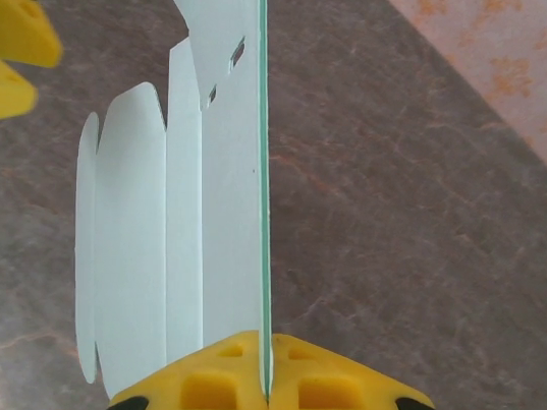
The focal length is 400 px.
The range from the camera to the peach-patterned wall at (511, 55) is 446 mm.
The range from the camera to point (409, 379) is 355 mm.
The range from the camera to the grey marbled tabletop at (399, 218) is 417 mm.
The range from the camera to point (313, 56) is 490 mm.
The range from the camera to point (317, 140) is 443 mm.
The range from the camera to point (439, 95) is 488 mm.
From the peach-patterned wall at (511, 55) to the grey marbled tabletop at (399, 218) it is 230 mm.
